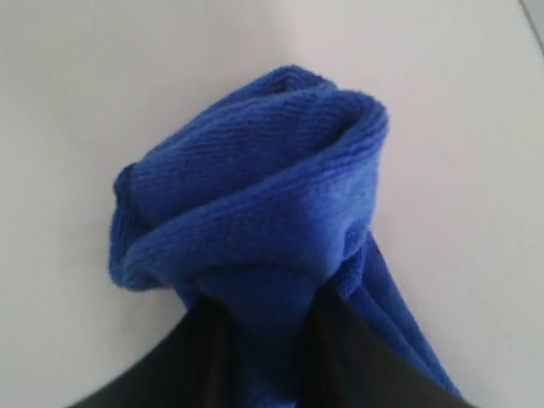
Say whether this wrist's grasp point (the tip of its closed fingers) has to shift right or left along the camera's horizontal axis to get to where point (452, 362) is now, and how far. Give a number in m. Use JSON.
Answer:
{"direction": "right", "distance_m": 0.063}

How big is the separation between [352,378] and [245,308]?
0.03m

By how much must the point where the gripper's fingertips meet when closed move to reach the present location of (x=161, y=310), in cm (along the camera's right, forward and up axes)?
(-3.4, 1.2, -0.7)

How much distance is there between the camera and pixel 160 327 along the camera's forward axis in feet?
0.44

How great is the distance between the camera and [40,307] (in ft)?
0.42

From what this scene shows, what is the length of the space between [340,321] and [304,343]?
10 mm

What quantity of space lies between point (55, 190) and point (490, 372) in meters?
0.15

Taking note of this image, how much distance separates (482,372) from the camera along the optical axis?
146 millimetres

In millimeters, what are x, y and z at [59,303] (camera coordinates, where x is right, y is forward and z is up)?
(-64, 128, -35)

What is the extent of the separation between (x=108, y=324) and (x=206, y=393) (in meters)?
0.08

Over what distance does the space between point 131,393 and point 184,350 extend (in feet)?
0.05

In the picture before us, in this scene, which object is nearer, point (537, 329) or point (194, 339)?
point (194, 339)

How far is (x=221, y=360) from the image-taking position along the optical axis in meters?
0.07

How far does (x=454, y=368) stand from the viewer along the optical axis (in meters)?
0.14

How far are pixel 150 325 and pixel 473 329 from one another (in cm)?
10.7

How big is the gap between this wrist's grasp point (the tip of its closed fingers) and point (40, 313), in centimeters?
7.0

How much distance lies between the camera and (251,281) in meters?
0.08

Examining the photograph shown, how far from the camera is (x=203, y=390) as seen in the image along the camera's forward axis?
63 mm

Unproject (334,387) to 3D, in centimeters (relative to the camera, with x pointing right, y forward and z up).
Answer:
(1.0, 6.5, -3.1)

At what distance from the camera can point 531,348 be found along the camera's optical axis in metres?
0.14

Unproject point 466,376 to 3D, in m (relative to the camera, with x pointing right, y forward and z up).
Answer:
(0.067, 0.146, -0.066)

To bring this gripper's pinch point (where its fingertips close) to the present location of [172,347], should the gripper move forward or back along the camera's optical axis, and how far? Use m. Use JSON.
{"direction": "back", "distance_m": 0.043}

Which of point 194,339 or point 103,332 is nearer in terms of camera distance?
point 194,339

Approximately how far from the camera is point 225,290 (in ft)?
0.28

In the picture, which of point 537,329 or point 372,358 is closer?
point 372,358
